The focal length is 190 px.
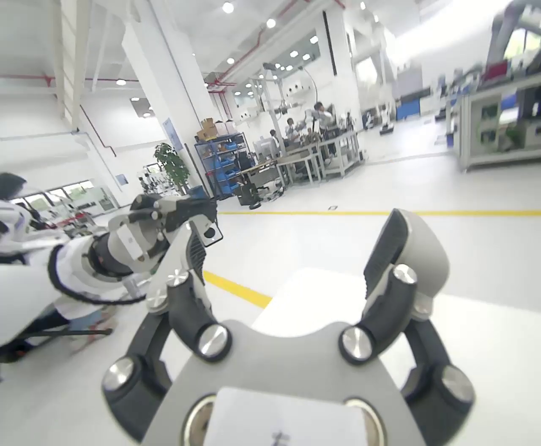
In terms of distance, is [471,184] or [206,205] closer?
[206,205]

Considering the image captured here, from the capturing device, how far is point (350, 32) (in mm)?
5532

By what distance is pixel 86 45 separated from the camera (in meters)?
3.948

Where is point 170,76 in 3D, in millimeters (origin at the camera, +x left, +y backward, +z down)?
(2567, -4180, -2936)

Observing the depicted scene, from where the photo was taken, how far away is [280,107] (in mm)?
4296

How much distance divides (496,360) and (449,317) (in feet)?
0.257

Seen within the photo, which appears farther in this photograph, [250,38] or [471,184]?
[250,38]

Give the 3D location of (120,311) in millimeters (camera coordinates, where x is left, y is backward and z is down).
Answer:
(1649, -1868, 1016)

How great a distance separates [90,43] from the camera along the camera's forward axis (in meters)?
4.202

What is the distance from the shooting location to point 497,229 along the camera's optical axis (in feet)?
4.648

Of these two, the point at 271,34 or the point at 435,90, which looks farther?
the point at 271,34

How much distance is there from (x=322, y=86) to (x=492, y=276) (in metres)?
6.469

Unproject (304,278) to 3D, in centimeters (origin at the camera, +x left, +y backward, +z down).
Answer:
(-5.3, -56.9, 21.2)

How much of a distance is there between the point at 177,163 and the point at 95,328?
4238mm

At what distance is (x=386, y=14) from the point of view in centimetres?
518.5

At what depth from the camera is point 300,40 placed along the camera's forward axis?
19.202ft

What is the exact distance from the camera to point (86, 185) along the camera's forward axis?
516.0 centimetres

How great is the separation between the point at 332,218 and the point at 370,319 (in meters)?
2.449

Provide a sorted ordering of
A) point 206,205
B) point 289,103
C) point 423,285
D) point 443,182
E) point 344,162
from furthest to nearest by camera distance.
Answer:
1. point 289,103
2. point 344,162
3. point 443,182
4. point 206,205
5. point 423,285

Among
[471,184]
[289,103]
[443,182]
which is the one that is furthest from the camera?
[289,103]

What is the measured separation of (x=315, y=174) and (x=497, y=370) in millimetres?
4036

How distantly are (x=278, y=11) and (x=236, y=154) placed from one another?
4.270 metres

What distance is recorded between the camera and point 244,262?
2049mm
